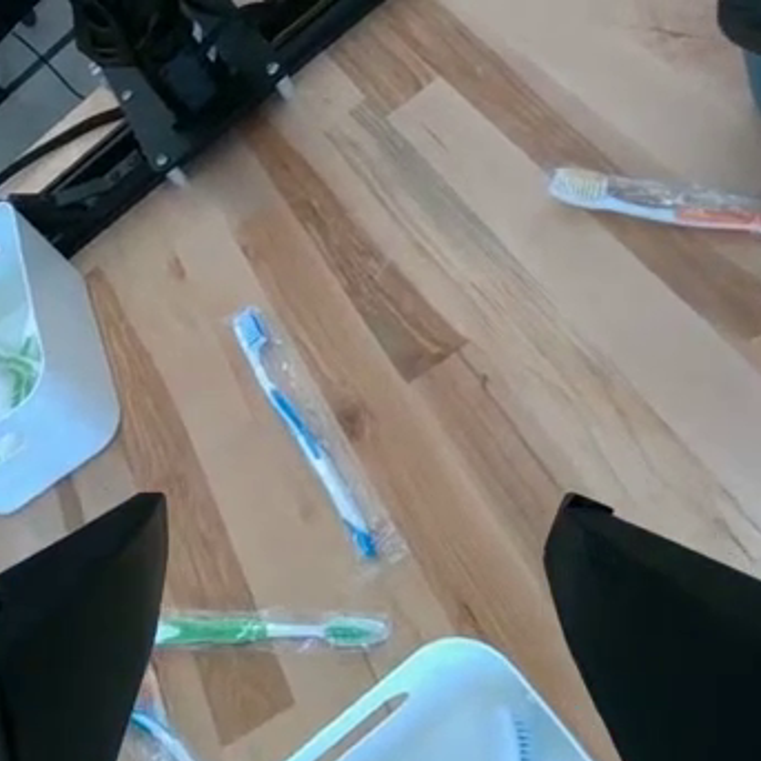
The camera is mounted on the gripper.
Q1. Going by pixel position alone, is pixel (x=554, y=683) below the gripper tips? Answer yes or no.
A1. yes

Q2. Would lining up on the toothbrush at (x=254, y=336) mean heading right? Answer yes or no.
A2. no

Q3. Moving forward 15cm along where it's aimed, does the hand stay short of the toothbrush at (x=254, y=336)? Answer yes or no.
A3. yes

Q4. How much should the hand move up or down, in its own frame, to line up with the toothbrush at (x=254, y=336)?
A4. down by 6.6cm

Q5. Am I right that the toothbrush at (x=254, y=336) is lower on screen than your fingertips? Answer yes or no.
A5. no

